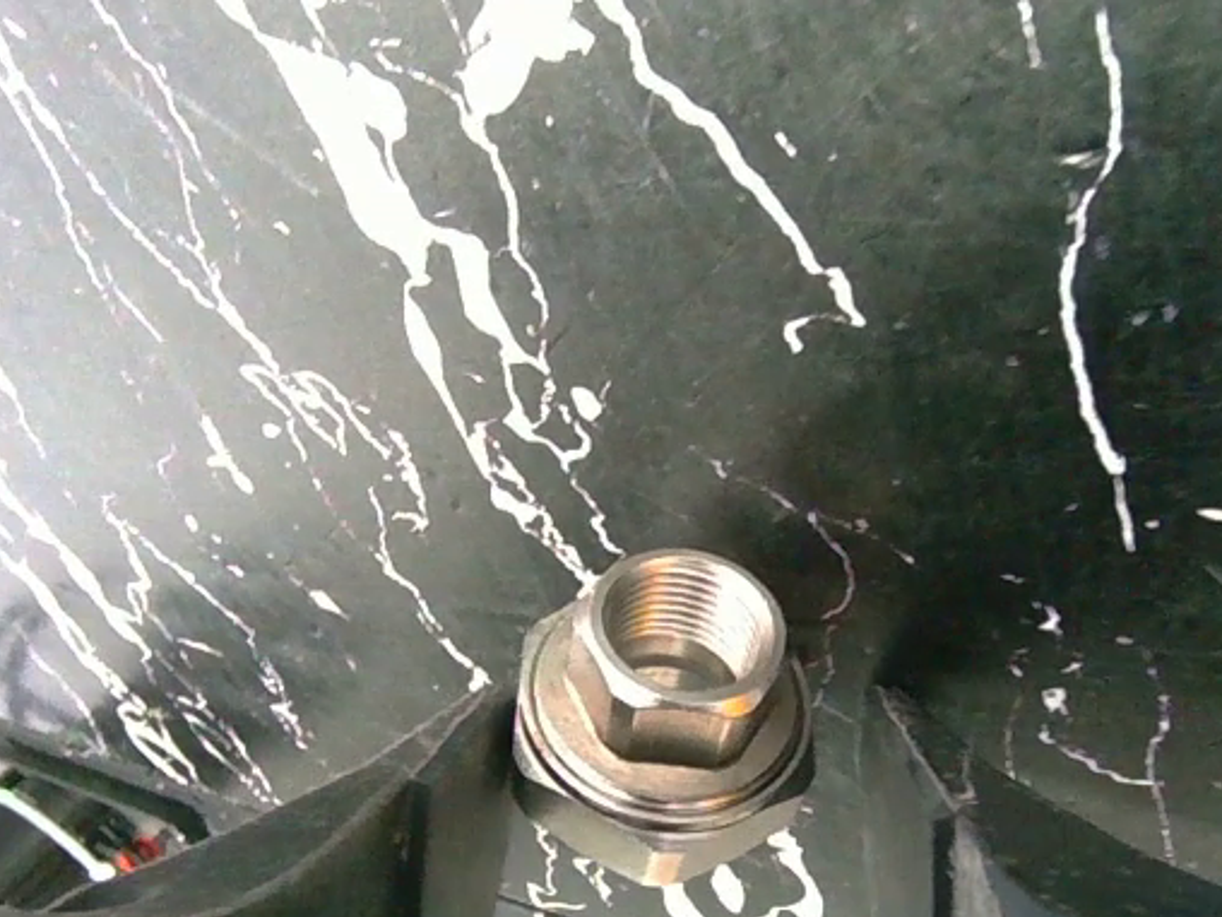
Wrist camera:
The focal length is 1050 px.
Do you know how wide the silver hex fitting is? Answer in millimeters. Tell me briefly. The width across the silver hex fitting works out to 37 mm.
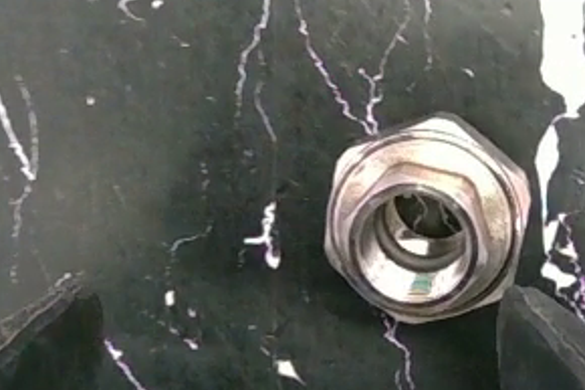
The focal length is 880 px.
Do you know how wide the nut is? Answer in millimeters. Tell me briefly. The width across the nut works out to 46 mm.
